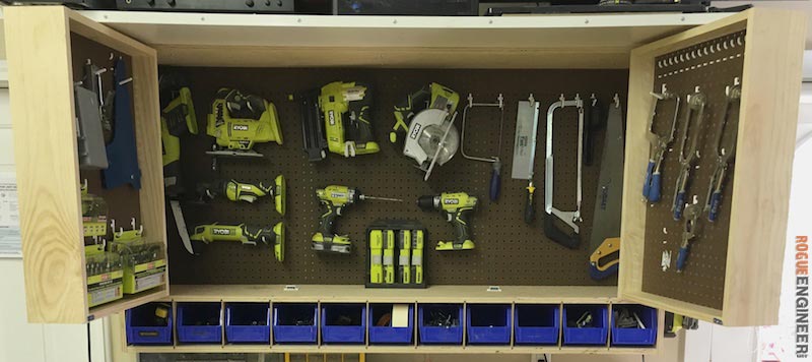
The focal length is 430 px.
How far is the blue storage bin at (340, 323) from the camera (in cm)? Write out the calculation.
Edges: (320, 323), (365, 323)
True size ~ 13.8 cm
Apparent size = 365 - 320 = 45 px
Depth = focal length * true size / apparent size = 430 * 13.8 / 45 = 131.9 cm
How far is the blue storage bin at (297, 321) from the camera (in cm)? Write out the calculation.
Edges: (272, 323), (317, 323)
True size ~ 13.9 cm
Apparent size = 317 - 272 = 45 px
Depth = focal length * true size / apparent size = 430 * 13.9 / 45 = 132.8 cm
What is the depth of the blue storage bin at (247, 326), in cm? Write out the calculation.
Edges: (225, 323), (270, 323)
True size ~ 13.8 cm
Apparent size = 270 - 225 = 45 px
Depth = focal length * true size / apparent size = 430 * 13.8 / 45 = 131.9 cm
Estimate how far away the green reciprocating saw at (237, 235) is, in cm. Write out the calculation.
Edges: (190, 239), (285, 239)
True size ~ 30.9 cm
Apparent size = 285 - 190 = 95 px
Depth = focal length * true size / apparent size = 430 * 30.9 / 95 = 139.9 cm
